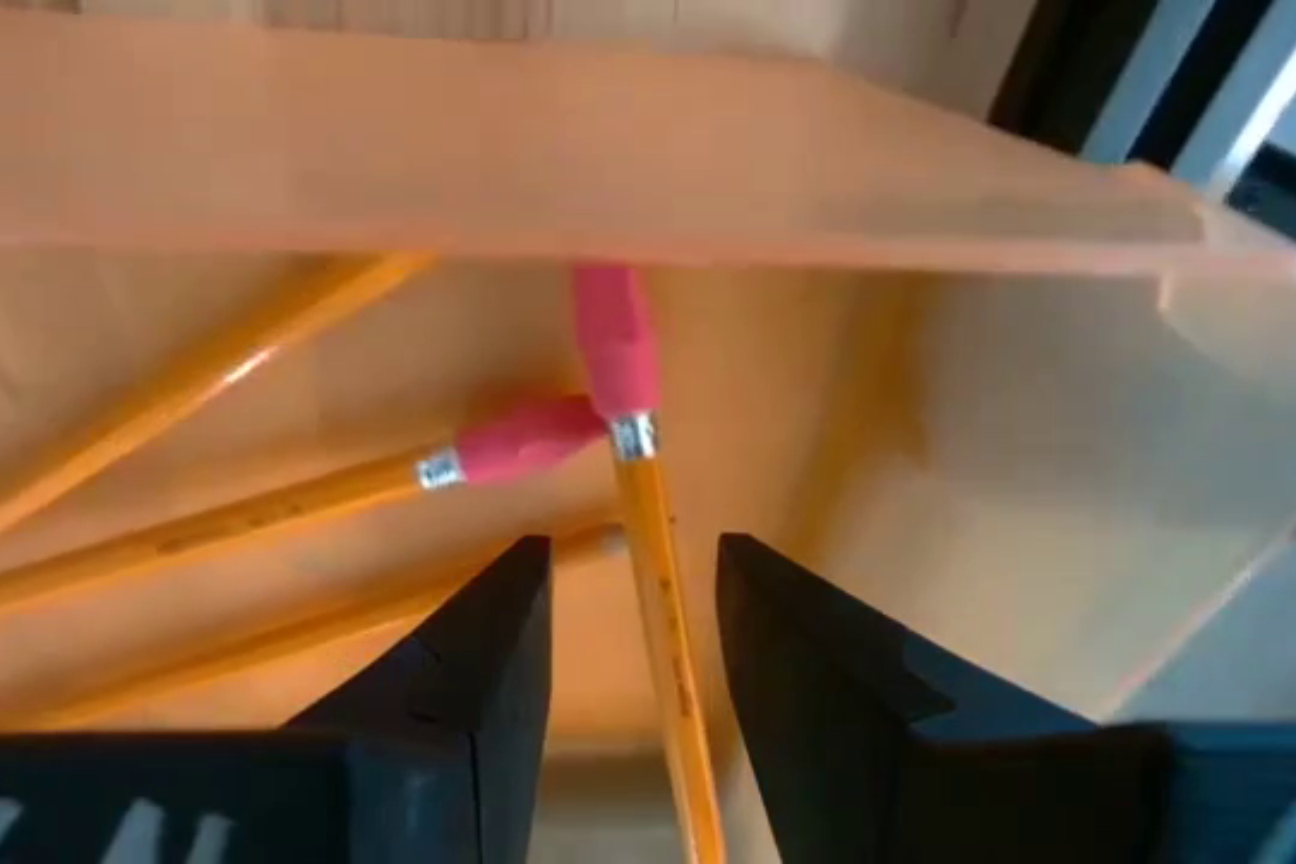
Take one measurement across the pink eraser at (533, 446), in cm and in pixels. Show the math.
Physical span ≈ 1.1 cm
Edge pixels: (519, 409), (543, 470)
Apparent span = sqrt((543 - 519)^2 + (470 - 409)^2) = 66 px
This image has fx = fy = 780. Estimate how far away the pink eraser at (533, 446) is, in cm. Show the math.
Depth = focal length * physical span / apparent span = 780 * 1.1 / 66 = 13.0 cm
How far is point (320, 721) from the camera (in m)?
0.06
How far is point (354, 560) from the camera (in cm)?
15.5
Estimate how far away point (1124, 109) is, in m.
0.10
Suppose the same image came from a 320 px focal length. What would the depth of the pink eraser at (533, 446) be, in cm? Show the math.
Depth = focal length * physical span / apparent span = 320 * 1.1 / 66 = 5.3 cm
